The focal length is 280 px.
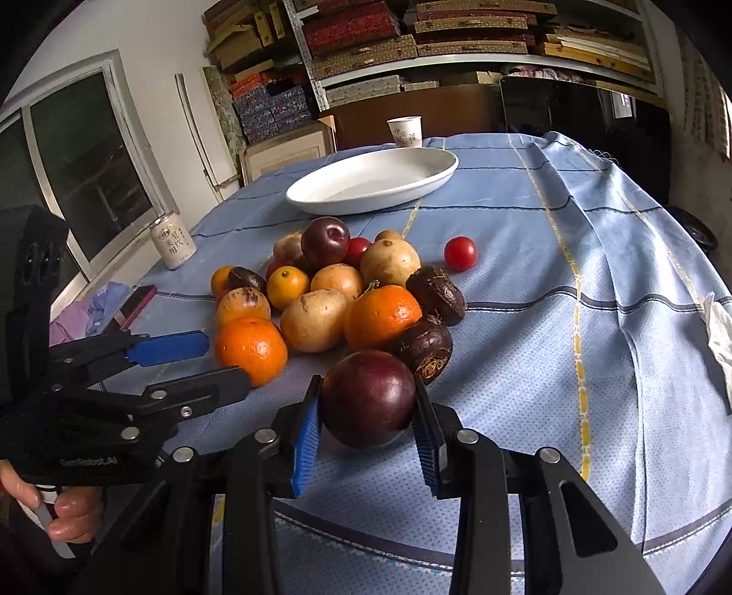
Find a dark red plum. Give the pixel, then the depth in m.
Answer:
[368, 397], 0.095 m

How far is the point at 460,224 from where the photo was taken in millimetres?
269

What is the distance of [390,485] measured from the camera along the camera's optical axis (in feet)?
0.353

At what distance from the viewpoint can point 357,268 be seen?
8.87 inches

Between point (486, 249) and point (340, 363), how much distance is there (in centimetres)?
18.2

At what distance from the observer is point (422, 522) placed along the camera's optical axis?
92 mm

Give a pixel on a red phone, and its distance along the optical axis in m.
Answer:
[137, 300], 0.344 m

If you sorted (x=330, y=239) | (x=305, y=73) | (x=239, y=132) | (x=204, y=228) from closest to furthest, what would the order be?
1. (x=330, y=239)
2. (x=204, y=228)
3. (x=305, y=73)
4. (x=239, y=132)

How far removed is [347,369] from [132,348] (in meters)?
0.148

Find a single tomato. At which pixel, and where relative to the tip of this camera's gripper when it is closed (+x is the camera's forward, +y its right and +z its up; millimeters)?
(461, 253), offset (76, 71, 82)

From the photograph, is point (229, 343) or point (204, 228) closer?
point (229, 343)

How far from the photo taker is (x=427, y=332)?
0.432ft

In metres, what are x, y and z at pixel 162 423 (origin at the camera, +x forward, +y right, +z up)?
(0.084, -0.082, -0.044)

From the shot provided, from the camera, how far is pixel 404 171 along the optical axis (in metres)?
0.427

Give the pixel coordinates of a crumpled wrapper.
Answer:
(721,334)

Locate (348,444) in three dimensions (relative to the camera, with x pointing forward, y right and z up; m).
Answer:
(0.103, -0.008, -0.052)

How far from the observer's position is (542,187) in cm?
30.1

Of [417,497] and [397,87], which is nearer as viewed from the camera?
[417,497]

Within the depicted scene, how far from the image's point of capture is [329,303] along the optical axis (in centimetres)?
17.0

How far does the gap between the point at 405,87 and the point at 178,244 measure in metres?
1.320

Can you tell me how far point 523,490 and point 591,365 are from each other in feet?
0.354
